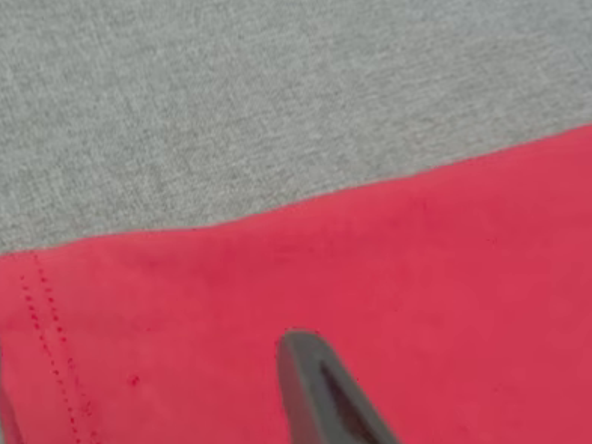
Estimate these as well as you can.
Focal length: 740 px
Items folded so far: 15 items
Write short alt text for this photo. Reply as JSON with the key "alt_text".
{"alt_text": "Close view of red fabric with stitching lying on a grey woven surface, with a dark gripper finger at the bottom"}
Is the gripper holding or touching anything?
The gripper doesn't appear to be holding anything, though a finger is over the red fabric and it isn't clear if it touches it.
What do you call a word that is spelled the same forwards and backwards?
A palindrome
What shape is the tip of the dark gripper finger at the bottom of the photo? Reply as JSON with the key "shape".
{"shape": "rounded"}
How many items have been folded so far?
15 items have been folded so far.
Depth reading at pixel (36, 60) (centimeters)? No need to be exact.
Roughly 20 centimetres
